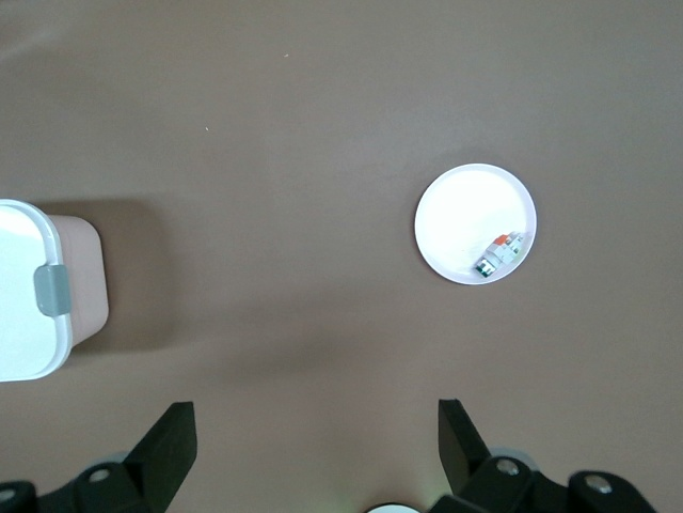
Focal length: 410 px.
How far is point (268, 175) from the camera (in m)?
0.651
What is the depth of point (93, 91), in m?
0.646
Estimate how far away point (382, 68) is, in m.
0.626
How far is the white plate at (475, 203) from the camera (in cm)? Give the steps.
Physical size ≈ 18.5 cm
Opposite edges: (432, 267), (518, 181)
Size in the image = sqrt((518 - 432)^2 + (267 - 181)^2) = 122 px
Depth = focal length * physical size / size in the image = 410 * 18.5 / 122 = 62.2 cm
